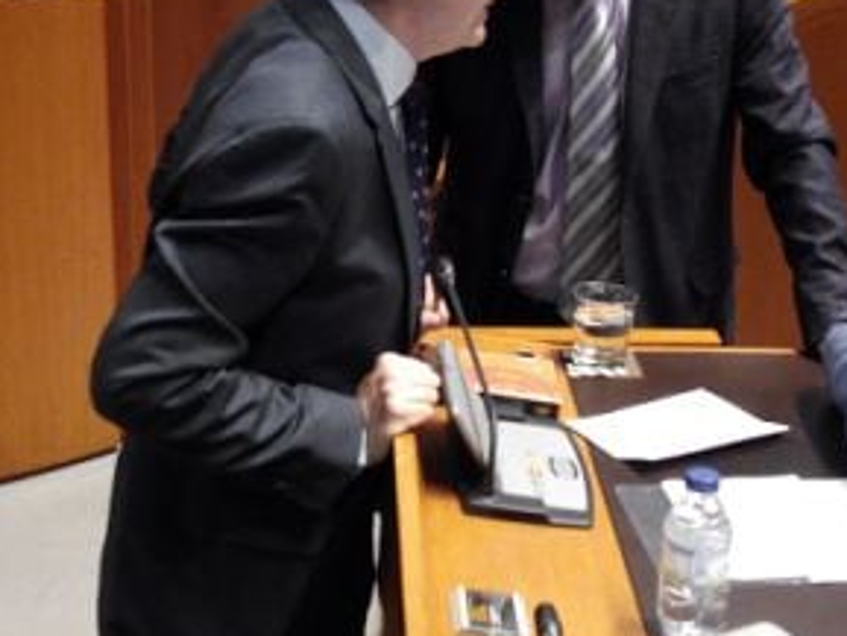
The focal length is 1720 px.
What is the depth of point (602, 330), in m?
2.137
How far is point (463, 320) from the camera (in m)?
1.928
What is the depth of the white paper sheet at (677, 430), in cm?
194.4
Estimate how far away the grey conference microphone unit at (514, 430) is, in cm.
177.6
